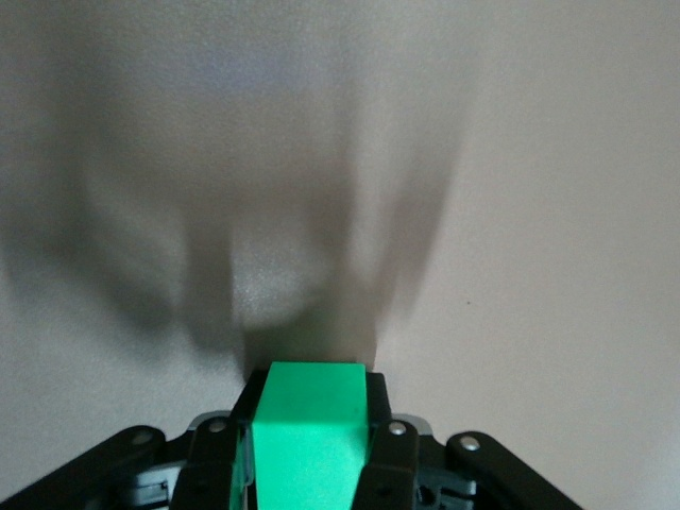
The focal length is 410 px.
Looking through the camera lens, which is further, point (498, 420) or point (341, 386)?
point (498, 420)

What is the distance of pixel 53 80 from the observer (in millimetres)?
109

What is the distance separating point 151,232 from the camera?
130 mm

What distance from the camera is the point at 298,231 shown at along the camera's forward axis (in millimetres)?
138

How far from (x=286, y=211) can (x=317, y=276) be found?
26 millimetres

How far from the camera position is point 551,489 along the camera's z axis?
0.303ft

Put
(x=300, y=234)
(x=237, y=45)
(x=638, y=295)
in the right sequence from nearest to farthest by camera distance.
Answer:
(x=237, y=45) < (x=300, y=234) < (x=638, y=295)

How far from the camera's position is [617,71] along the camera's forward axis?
0.135 m

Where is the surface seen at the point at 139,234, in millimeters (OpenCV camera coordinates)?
(-64, -8, 129)

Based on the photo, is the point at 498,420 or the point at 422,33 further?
the point at 498,420

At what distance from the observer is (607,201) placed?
6.03 inches

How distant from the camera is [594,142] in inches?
5.61

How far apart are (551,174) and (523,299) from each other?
0.050 meters

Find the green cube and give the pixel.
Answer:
[311, 430]

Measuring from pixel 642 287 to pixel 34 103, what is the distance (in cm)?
22.6

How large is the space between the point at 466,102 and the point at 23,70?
125 mm

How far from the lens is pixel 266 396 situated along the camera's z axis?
131 mm

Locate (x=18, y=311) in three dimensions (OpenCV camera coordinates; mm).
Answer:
(-106, 17, 133)
